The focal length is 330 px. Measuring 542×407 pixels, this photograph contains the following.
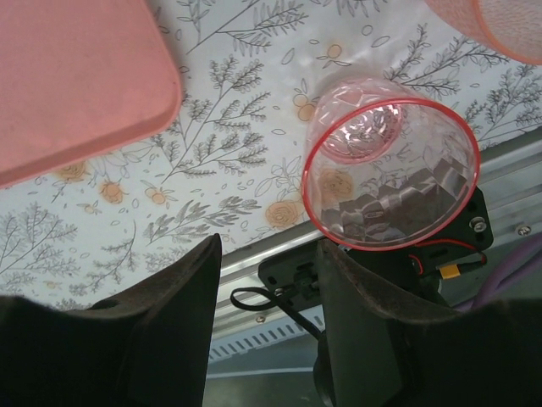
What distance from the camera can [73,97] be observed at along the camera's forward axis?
8.93 inches

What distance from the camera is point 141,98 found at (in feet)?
0.74

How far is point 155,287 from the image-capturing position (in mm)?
88

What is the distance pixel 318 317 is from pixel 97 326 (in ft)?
1.10

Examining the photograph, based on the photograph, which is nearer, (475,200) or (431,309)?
(431,309)

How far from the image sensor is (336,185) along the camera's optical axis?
25.7 centimetres

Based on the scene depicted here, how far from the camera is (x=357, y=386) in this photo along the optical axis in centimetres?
8.0

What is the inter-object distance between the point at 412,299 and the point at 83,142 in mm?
250

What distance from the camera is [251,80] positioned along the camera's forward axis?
22.2 centimetres

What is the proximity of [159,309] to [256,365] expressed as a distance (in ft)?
1.27

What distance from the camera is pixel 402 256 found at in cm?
25.8

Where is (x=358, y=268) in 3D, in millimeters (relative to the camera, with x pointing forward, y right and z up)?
(106, 27, -21)

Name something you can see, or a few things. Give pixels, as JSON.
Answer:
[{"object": "pink glass", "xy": [389, 162]}]

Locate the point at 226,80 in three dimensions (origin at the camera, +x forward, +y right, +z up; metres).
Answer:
(0.222, -0.031, 0.081)

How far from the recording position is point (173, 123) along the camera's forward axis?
0.785ft

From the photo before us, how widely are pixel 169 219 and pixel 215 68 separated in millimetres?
134

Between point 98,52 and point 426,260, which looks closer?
point 98,52

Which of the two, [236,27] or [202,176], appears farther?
[202,176]
